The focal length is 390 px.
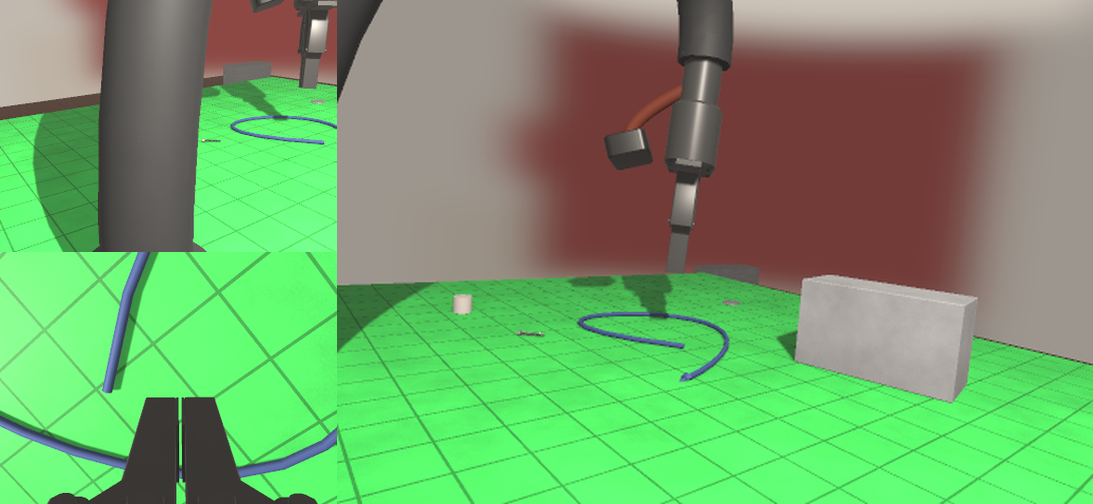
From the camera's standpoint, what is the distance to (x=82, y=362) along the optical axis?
0.194 metres

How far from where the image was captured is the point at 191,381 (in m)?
0.188

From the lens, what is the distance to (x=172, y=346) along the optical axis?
184 mm

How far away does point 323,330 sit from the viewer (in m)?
0.170

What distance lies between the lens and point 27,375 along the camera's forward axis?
0.201 metres

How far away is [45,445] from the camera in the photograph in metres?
0.208
